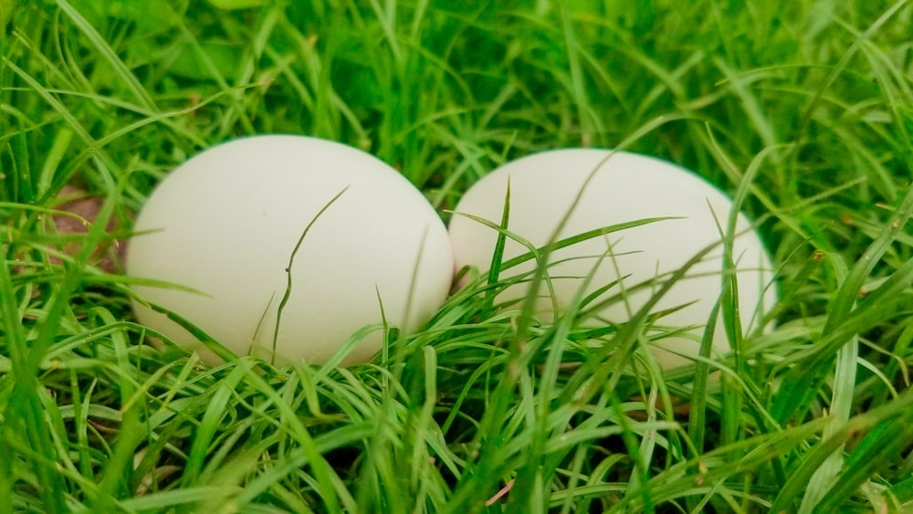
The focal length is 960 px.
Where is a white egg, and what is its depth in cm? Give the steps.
Location: (630, 247)
Edges: (466, 193), (772, 288)
Size in pixels = √((772 − 466)² + (288 − 193)²) = 320 px
Actual size ≈ 5.6 cm
Distance from the camera = focal length × actual size / size in pixels = 960 × 5.6 / 320 = 16.8 cm
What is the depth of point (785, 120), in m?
0.225
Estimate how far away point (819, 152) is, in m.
0.221
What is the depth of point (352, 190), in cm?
16.5
